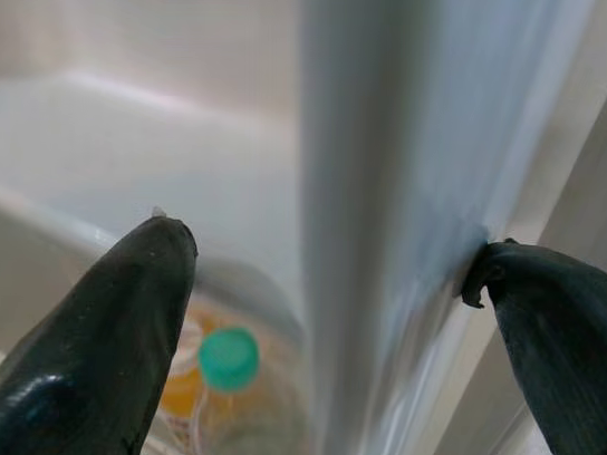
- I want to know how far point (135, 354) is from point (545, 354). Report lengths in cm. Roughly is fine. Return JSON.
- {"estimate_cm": 7}
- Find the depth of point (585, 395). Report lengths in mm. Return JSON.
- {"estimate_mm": 69}
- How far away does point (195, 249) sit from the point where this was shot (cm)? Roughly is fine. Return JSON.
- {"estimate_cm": 9}
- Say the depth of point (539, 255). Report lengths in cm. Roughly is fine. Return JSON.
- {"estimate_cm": 9}
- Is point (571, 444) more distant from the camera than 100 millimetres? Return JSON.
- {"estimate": false}
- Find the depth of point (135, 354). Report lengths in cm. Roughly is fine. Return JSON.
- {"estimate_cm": 7}
